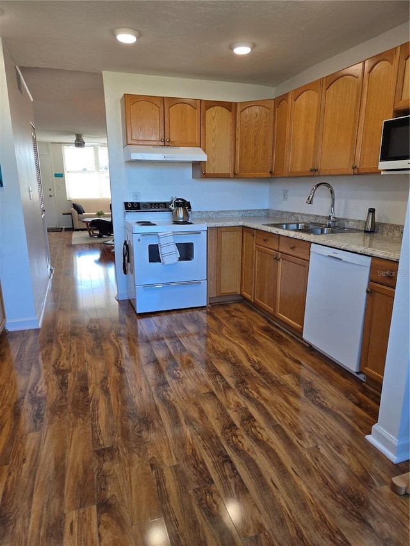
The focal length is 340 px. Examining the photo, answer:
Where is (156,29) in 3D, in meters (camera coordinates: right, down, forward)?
(-0.36, -1.79, 2.53)

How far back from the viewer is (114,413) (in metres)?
2.01

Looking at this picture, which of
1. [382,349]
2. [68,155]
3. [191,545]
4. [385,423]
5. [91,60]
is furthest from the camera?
[68,155]

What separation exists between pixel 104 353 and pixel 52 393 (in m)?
0.58

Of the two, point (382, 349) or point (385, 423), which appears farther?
point (382, 349)

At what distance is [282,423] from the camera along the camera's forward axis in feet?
6.30

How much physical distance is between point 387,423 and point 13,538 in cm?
168

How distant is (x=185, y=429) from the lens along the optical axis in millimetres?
1874

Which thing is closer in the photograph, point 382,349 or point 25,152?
point 382,349

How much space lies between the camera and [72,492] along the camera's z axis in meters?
1.49

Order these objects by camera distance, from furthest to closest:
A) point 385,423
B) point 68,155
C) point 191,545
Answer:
point 68,155 → point 385,423 → point 191,545

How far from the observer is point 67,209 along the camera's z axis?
1008cm

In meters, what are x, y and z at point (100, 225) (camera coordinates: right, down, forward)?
(-2.46, -1.12, 8.12)

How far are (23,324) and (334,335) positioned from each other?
8.83 ft

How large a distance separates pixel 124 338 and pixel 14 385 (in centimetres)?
93

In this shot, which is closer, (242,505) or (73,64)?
(242,505)

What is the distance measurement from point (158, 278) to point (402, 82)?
2.51m

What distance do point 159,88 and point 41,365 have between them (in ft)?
9.76

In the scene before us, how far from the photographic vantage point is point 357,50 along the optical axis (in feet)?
9.36

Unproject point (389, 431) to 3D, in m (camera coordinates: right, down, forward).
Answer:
(0.90, 0.77, 1.68)

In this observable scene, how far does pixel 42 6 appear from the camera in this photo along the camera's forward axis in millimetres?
2193

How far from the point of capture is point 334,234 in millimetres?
2650

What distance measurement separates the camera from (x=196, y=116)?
3600mm
